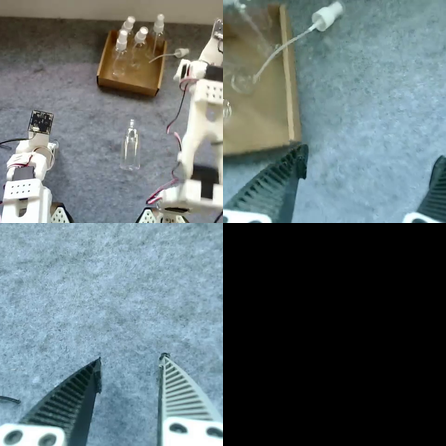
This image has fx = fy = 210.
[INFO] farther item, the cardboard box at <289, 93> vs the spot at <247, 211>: the cardboard box at <289, 93>
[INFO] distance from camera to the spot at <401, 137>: 9.6 inches
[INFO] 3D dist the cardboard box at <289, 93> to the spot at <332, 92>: 2.3 inches
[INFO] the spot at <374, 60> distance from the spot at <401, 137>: 3.9 inches
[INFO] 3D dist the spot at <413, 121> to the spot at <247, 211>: 8.3 inches
